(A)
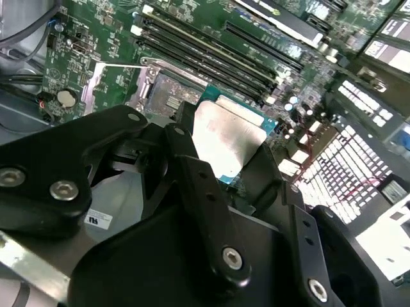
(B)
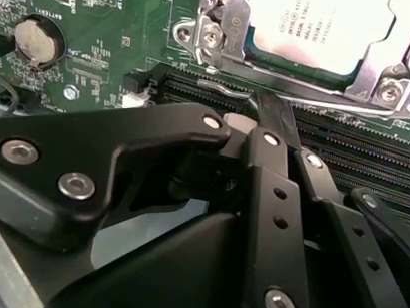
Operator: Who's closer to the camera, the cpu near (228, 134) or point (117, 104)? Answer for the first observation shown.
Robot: It's the cpu near (228, 134).
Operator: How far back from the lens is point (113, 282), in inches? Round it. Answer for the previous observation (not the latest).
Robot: It's about 2 inches away.
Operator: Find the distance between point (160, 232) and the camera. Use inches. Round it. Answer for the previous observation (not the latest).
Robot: It's about 3 inches away.
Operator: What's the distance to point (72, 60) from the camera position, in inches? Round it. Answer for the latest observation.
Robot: Point (72, 60) sits about 7 inches away.
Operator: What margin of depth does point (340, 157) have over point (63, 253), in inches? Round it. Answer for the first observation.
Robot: Looks like 7 inches.
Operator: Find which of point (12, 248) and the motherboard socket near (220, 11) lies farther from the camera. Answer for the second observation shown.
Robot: It would be the motherboard socket near (220, 11).
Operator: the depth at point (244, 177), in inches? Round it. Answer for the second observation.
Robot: I'd say 4 inches.
